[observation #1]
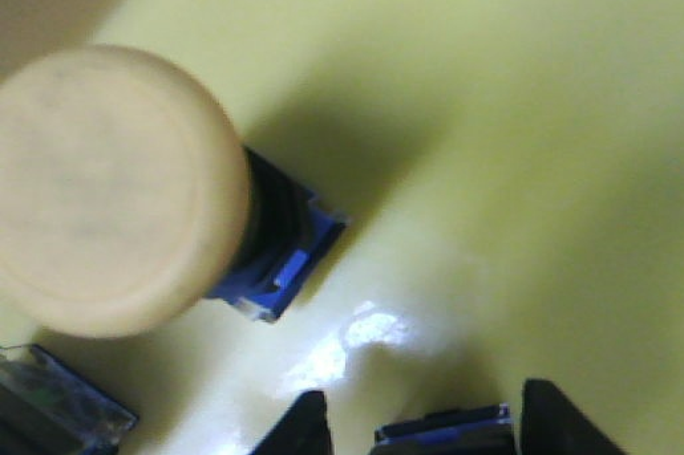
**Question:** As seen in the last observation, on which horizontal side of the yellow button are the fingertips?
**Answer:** Right.

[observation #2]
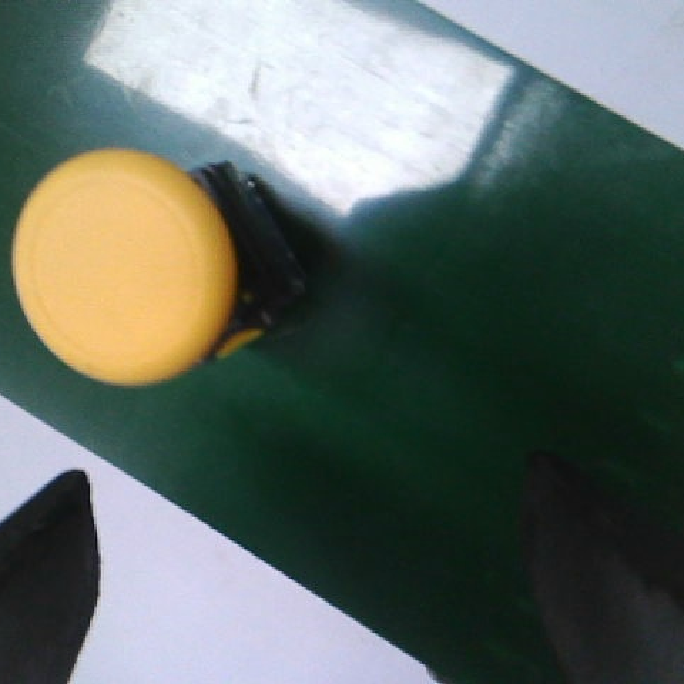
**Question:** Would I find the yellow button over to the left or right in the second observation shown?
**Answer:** Left.

